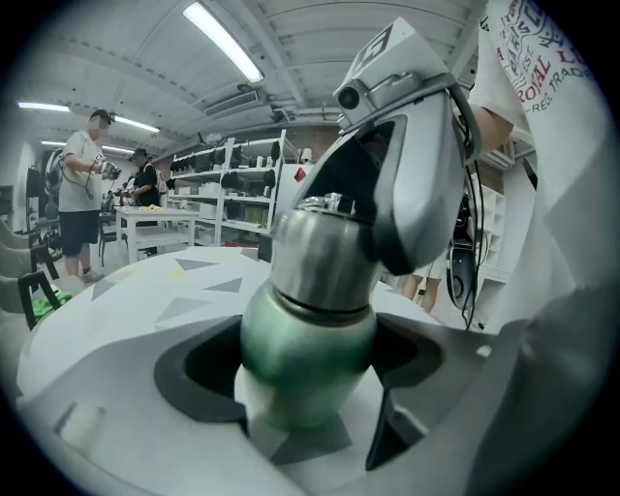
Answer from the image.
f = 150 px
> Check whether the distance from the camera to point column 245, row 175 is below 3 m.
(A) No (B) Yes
(B) Yes
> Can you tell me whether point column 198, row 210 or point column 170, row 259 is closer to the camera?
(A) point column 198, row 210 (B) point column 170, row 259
(B) point column 170, row 259
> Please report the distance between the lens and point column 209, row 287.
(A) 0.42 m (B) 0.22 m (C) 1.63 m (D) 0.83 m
(B) 0.22 m
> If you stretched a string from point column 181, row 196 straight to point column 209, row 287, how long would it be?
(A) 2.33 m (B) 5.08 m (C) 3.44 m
(C) 3.44 m
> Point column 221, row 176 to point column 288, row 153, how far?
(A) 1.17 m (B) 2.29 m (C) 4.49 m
(A) 1.17 m
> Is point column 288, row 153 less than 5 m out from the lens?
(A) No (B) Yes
(B) Yes
